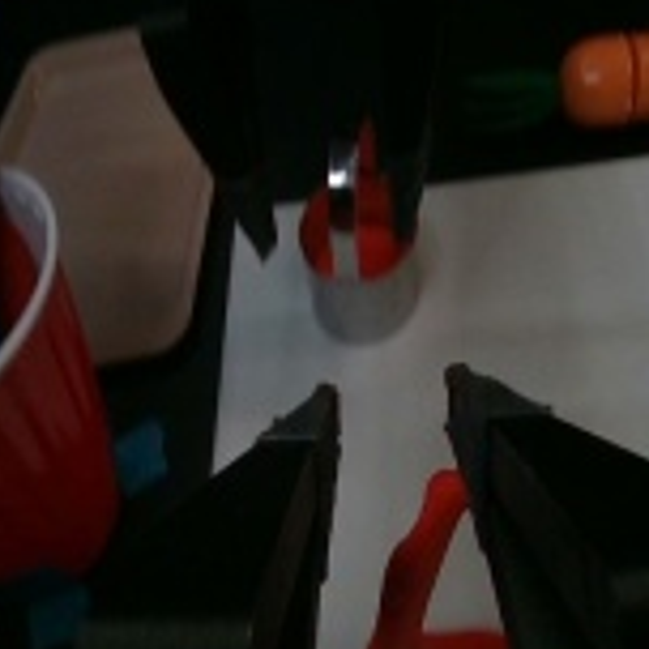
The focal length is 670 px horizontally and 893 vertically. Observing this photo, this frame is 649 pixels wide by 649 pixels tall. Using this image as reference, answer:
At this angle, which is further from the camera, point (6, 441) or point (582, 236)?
point (582, 236)

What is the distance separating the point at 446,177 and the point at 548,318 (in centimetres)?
9.5

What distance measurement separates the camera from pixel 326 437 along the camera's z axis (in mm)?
130

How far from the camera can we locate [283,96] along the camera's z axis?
1.453 feet

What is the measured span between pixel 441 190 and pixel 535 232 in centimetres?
5.6

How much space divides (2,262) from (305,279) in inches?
5.59

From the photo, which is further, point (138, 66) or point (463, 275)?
point (138, 66)

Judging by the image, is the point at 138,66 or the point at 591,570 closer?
the point at 591,570

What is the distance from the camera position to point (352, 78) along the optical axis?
44.2 centimetres

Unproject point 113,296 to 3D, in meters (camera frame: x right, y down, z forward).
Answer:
(-0.112, -0.011, 0.365)

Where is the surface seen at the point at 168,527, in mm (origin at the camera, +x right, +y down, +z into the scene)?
(-21, 20, 91)

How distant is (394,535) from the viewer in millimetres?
272

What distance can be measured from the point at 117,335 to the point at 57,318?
11.9 cm

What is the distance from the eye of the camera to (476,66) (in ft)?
1.381

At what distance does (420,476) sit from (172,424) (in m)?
0.117

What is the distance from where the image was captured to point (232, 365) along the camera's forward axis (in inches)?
12.88

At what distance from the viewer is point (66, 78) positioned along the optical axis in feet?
1.587

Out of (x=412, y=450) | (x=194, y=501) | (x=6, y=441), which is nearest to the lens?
(x=194, y=501)

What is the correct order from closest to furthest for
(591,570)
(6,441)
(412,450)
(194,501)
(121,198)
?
(591,570)
(194,501)
(6,441)
(412,450)
(121,198)

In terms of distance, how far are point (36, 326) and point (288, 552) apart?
153mm

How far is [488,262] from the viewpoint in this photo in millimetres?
336

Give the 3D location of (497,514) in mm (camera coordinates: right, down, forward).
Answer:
(31, 26, 119)

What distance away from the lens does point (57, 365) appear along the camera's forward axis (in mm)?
235
